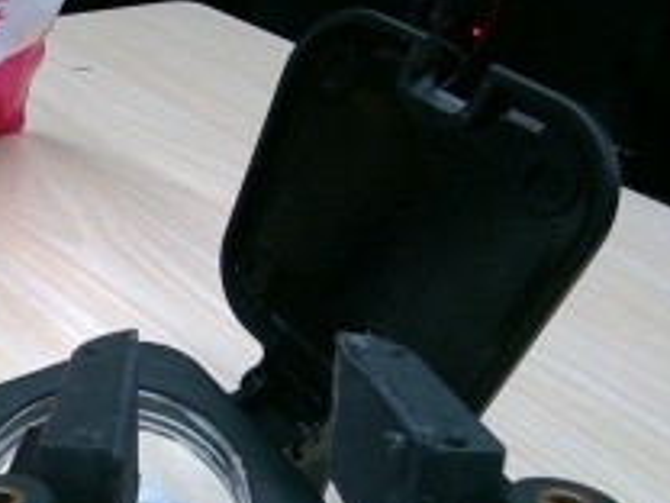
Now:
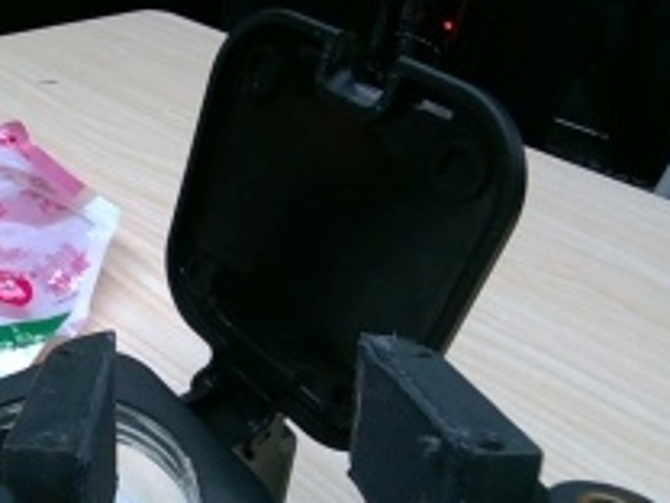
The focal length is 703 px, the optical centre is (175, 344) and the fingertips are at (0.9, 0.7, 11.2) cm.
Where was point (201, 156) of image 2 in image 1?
[266, 153]
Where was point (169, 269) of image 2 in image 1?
[223, 265]
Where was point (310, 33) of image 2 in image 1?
[396, 36]
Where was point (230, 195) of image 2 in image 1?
[294, 194]
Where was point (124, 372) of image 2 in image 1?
[170, 366]
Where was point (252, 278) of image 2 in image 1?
[312, 279]
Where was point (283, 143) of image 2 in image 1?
[355, 146]
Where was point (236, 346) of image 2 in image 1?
[288, 347]
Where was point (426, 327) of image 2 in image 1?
[495, 339]
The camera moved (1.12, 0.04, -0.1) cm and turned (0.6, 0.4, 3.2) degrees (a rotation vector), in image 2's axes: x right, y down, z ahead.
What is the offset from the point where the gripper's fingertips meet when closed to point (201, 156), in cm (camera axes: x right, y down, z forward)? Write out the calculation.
Same point in image 1: (266, 153)
Lens distortion: small
Corrected for the turn = (266, 153) rotated by (-0.6, -0.4, -3.2) degrees = (250, 156)
Parallax in x = 250 - 201 = 49 px
Pixels from centre = 250 - 175 = 75 px
Depth = (focal length * move right - pixels from centre * move ahead) / parallax = (703 * 1.12 - 75 * (-0.1)) / 49 = (787.36 - (-7.5)) / 49 = 794.86 / 49 = 16.2 cm
Right of the camera = (x - centre x) * depth / focal length = (201 - 175) * 16.2 / 703 = 0.6 cm
Down from the camera = (y - centre y) * depth / focal length = (156 - 344) * 16.2 / 703 = -4.3 cm
Offset = (right, down, depth) - fingertips = (0.6, -4.3, 16.2) - (0.9, 0.7, 11.2) = (-0.3, -5.0, 5.0) cm
Between the fingers? no
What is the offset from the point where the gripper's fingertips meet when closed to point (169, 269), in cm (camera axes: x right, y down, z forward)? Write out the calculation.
Same point in image 1: (223, 265)
Lens distortion: small
Corrected for the turn = (223, 265) rotated by (-0.6, -0.4, -3.2) degrees = (214, 270)
Parallax in x = 214 - 169 = 45 px
Pixels from centre = 214 - 175 = 39 px
Depth = (focal length * move right - pixels from centre * move ahead) / parallax = (703 * 1.12 - 39 * (-0.1)) / 45 = (787.36 - (-3.9)) / 45 = 791.26 / 45 = 17.6 cm
Right of the camera = (x - centre x) * depth / focal length = (169 - 175) * 17.6 / 703 = -0.2 cm
Down from the camera = (y - centre y) * depth / focal length = (269 - 344) * 17.6 / 703 = -1.9 cm
Offset = (right, down, depth) - fingertips = (-0.2, -1.9, 17.6) - (0.9, 0.7, 11.2) = (-1.1, -2.6, 6.4) cm
Between the fingers? no
